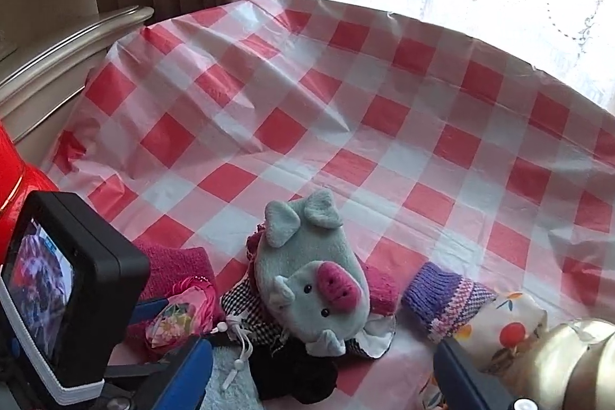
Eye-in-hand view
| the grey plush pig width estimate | 7.5 centimetres. |
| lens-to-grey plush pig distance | 22.2 centimetres. |
